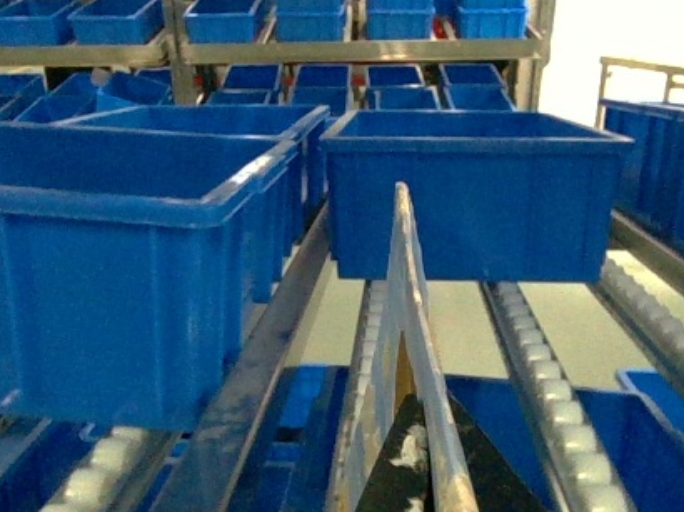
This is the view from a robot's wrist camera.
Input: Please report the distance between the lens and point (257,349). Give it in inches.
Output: 22.2 inches from the camera.
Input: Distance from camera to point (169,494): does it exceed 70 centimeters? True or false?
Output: false
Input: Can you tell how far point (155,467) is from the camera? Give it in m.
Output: It's roughly 0.443 meters from the lens.
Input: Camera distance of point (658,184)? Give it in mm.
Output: Close to 916 millimeters.
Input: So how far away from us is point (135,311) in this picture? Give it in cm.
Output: The depth is 44.8 centimeters.
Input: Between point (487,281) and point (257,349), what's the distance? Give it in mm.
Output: I get 336 millimeters.
